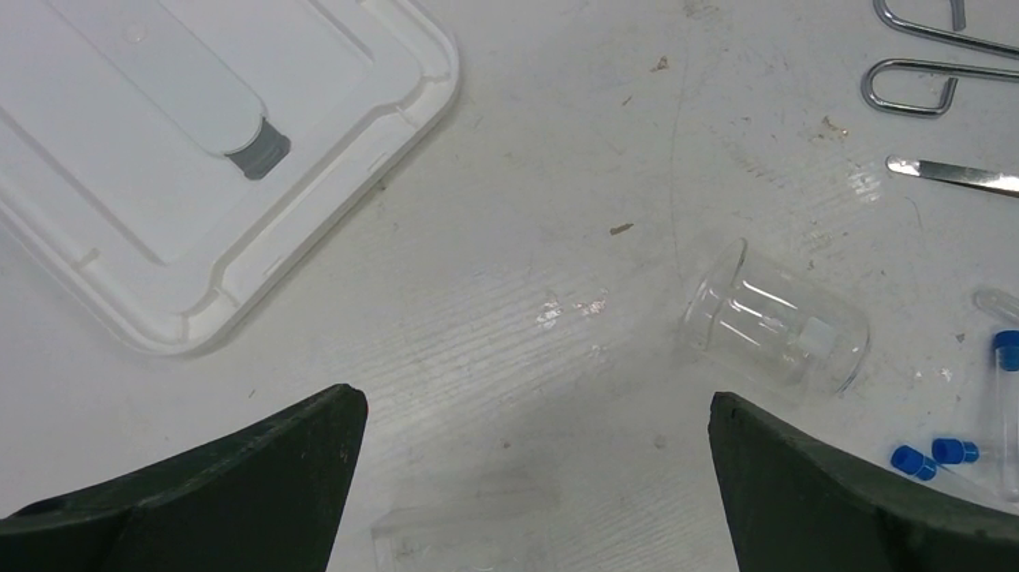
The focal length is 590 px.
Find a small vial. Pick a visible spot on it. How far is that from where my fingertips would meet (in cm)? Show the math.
Where the fingertips would meet: pixel (533, 402), depth ≈ 14.9 cm
Small vial: pixel (1010, 344), depth ≈ 29.6 cm
Ahead = object depth − fingertip depth = 29.6 − 14.9 = 14.7 cm
Right of the fingertips ≈ 23.6 cm
Down from the fingertips ≈ -1.2 cm
Total distance = √(ahead² + right² + down²) = √(14.7² + 23.6² + (-1.2)²) = 27.8 cm
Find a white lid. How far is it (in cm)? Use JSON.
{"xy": [197, 123], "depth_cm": 29.9}
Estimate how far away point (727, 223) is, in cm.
30.6
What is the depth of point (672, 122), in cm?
31.0
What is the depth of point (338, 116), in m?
0.298
